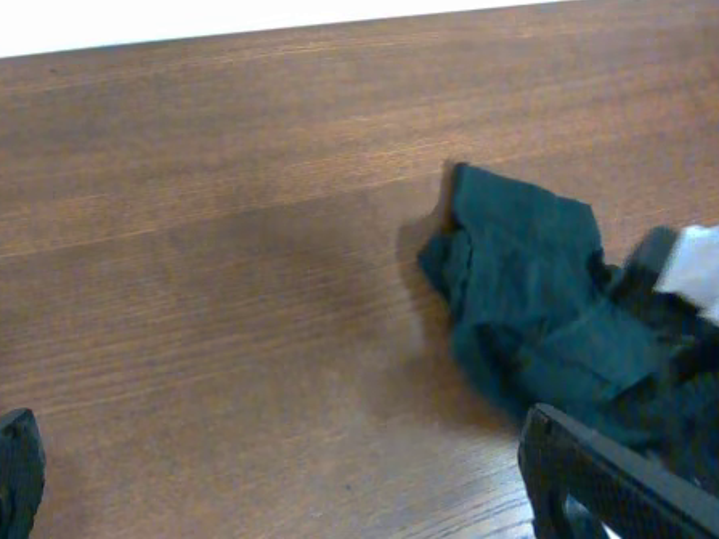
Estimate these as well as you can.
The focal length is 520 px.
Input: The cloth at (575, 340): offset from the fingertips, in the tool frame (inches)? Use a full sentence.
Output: Using the gripper's own axes, the move from the fingertips to the cloth at (575, 340) is 8.7 inches right, 6.5 inches down and 10.1 inches forward.
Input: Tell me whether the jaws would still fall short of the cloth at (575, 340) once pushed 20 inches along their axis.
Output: no
